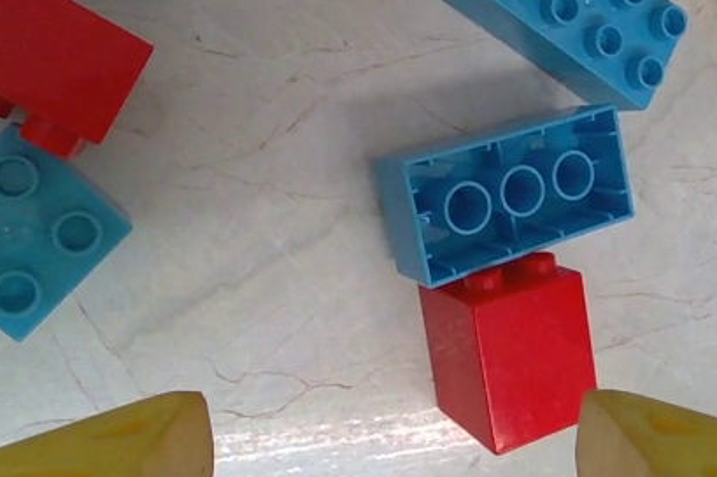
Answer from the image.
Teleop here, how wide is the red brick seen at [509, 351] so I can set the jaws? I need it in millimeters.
Around 42 mm

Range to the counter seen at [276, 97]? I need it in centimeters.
Around 17.3 cm

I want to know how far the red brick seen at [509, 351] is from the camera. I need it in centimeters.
Around 16.4 cm

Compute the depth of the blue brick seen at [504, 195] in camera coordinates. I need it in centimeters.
Around 18.1 cm

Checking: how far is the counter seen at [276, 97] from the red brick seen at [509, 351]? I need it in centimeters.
Around 8.4 cm

